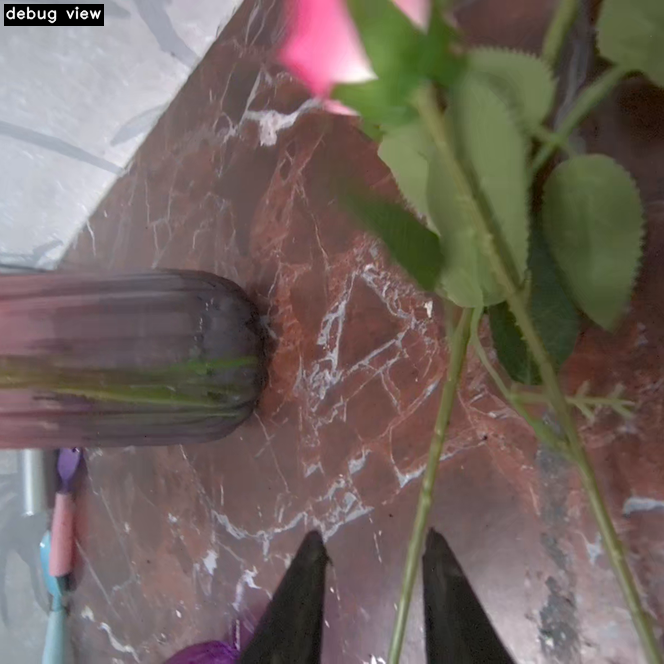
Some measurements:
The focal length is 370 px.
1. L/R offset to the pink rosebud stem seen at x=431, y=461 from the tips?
right 1.0 inches
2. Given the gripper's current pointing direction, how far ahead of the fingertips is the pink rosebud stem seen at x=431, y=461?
2.4 inches
